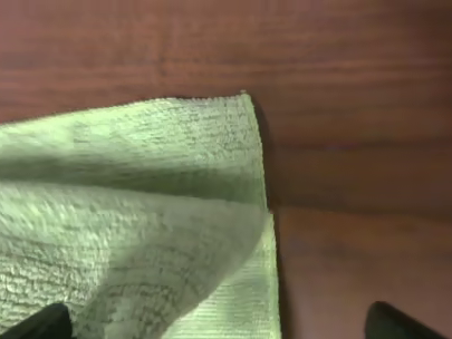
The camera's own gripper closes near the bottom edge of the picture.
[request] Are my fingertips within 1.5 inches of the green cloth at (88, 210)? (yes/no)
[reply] no
